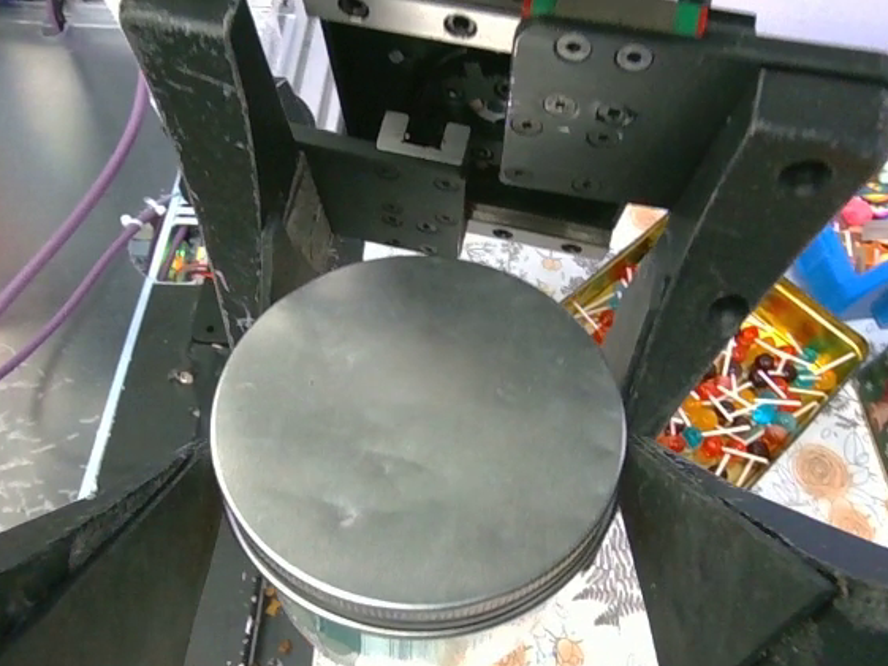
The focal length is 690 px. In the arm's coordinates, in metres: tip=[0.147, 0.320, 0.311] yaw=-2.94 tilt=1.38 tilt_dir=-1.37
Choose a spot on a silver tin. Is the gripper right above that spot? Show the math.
Silver tin: at (417, 440)
Where the gripper would land: (419, 452)
Offset right in the image: about -0.001 m
Offset up in the image: about -0.005 m
Image right, in the arm's axes = (cos(yaw), sin(yaw)) = (cos(-2.94), sin(-2.94)) = (-0.980, -0.200)
Image up, in the arm's axes = (-sin(yaw), cos(yaw)) = (0.200, -0.980)
Move = offset right * image right + offset up * image up = -0.001 * (-0.980, -0.200) + (-0.005) * (0.200, -0.980) = (0.000, 0.005) m
New position = tip + move = (0.147, 0.320) + (0.000, 0.005) = (0.147, 0.325) m
Length of the move = sqrt(0.000^2 + 0.005^2) = 0.005 m
Lined up (within 0.02 m)? 0.005 < 0.02, so yes
